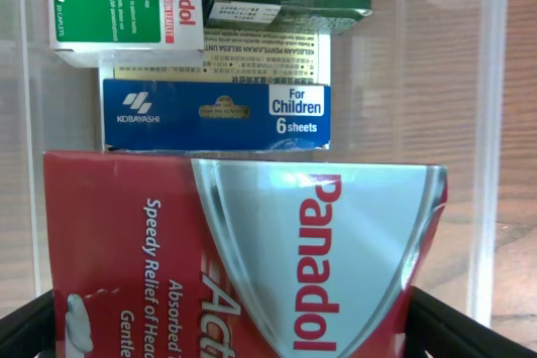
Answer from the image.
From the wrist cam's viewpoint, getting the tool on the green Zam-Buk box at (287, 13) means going up.
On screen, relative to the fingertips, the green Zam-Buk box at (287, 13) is higher.
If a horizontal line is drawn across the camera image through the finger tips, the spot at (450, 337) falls below it.
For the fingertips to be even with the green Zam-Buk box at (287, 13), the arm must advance 7cm.
